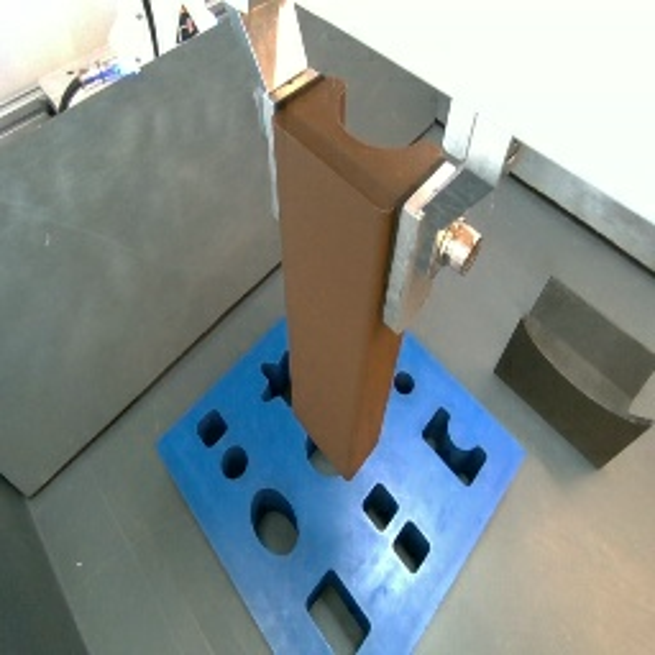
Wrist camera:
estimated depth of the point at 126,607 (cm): 33.4
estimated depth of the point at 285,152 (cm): 12.9
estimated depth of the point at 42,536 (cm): 35.9
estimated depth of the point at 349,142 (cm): 12.2
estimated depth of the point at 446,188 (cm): 10.1
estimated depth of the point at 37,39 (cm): 63.0
